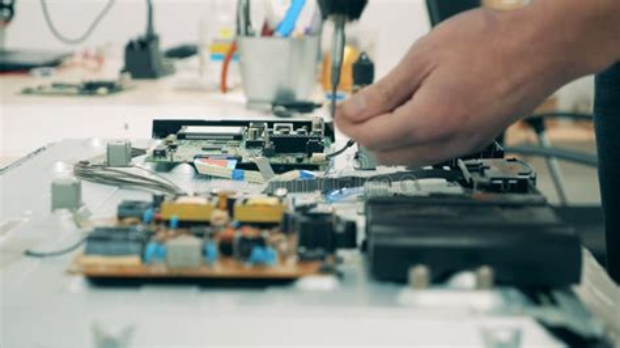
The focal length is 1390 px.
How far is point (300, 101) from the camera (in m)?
1.493
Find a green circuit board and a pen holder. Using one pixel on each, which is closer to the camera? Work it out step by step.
Green circuit board: pixel (247, 145), depth ≈ 107.4 cm
Pen holder: pixel (279, 68), depth ≈ 148.0 cm
Compare the depths: 107.4 < 148.0
Closer to the camera: green circuit board
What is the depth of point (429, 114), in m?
0.812
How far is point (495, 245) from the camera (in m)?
0.738
